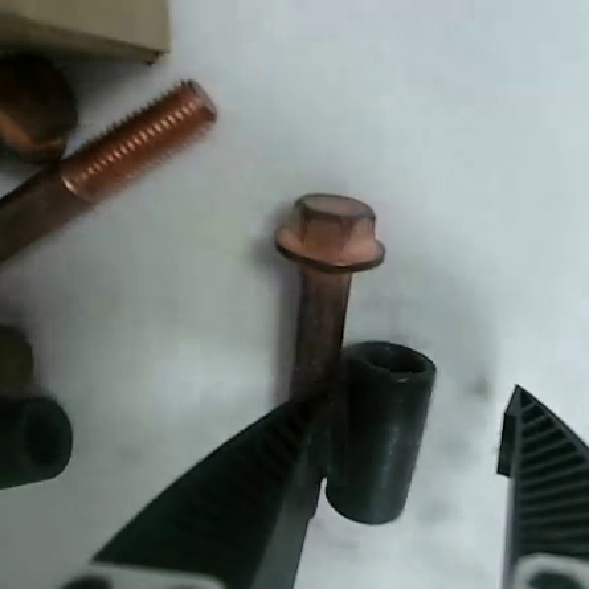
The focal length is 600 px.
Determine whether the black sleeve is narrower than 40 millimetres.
Yep.
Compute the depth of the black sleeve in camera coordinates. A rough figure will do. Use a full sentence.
Looking through the camera, the black sleeve is about 125 millimetres away.
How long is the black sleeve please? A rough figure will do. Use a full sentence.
The physical length of the black sleeve comes to roughly 42 millimetres.
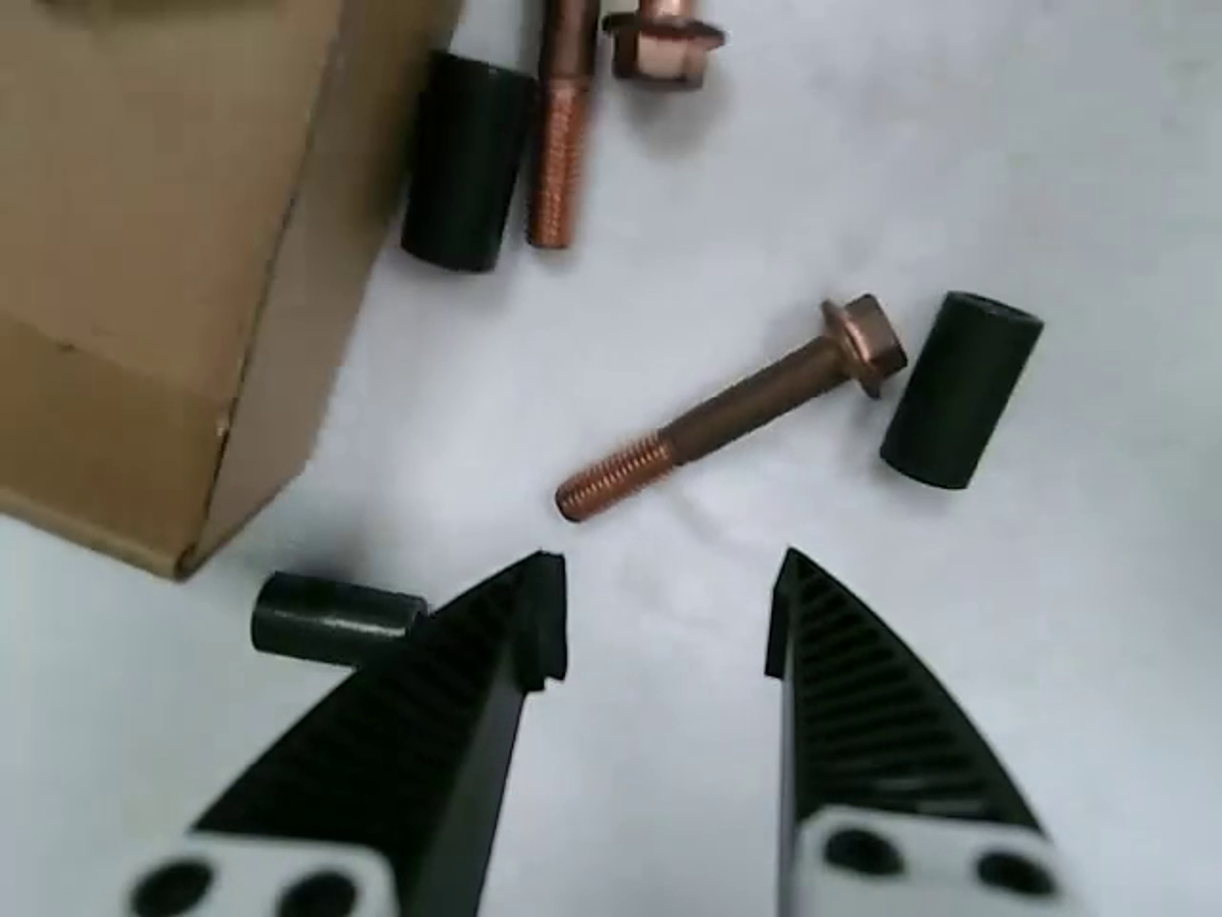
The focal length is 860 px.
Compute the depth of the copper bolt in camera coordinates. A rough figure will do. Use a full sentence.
Looking through the camera, the copper bolt is about 177 millimetres away.
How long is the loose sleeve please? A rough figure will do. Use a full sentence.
The physical length of the loose sleeve comes to roughly 37 millimetres.
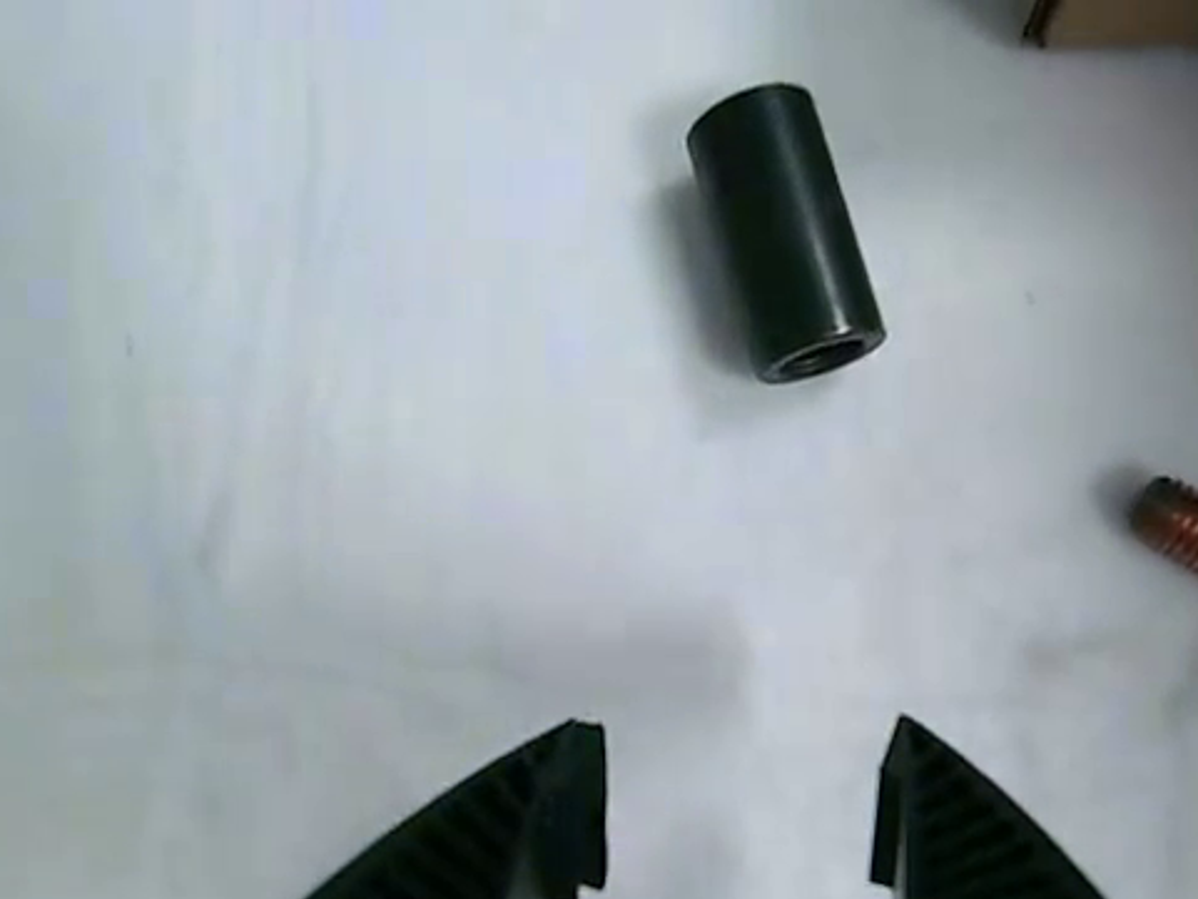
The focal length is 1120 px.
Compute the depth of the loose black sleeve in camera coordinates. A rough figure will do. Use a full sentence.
Looking through the camera, the loose black sleeve is about 152 millimetres away.
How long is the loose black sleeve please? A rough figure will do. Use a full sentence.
The physical length of the loose black sleeve comes to roughly 40 millimetres.
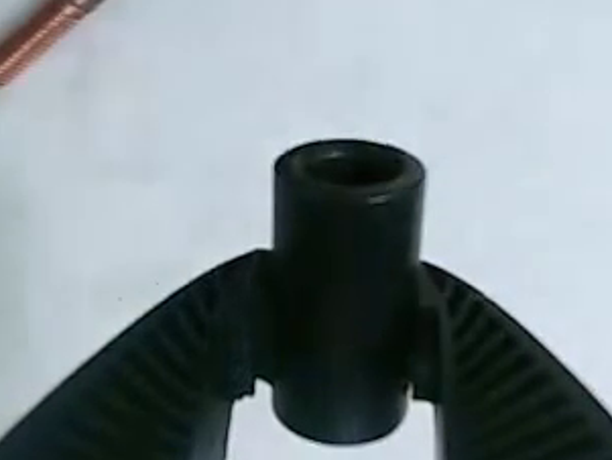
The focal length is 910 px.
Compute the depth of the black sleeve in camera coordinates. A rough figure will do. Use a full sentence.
Looking through the camera, the black sleeve is about 118 millimetres away.
